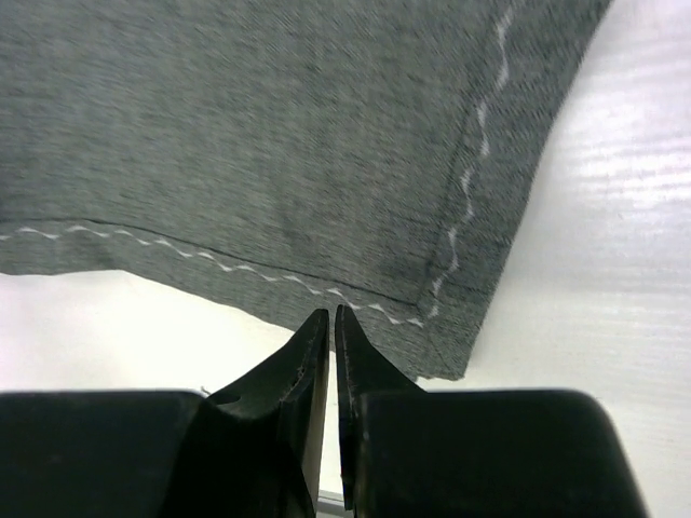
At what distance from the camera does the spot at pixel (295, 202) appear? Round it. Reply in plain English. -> The camera depth at the spot at pixel (295, 202) is 17 cm.
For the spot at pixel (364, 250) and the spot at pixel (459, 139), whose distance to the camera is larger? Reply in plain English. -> Measured from the camera, the farther of the spot at pixel (364, 250) and the spot at pixel (459, 139) is the spot at pixel (364, 250).
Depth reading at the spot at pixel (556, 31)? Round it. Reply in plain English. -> The spot at pixel (556, 31) sits 12 cm from the camera.
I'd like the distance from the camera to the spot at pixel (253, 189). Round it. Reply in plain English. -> The camera is separated from the spot at pixel (253, 189) by 17 cm.
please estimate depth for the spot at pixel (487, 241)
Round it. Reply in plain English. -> From the viewpoint of this photo, the spot at pixel (487, 241) is 15 cm away.
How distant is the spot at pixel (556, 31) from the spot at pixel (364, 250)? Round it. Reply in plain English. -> In the real scene, the spot at pixel (364, 250) and the spot at pixel (556, 31) are separated by 9 cm, point to point.
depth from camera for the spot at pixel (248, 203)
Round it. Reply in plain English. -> In camera coordinates, the spot at pixel (248, 203) has a depth of 18 cm.
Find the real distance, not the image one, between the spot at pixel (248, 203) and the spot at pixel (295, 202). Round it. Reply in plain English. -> The spot at pixel (295, 202) lies at a distance from the spot at pixel (248, 203) of about 2 cm.
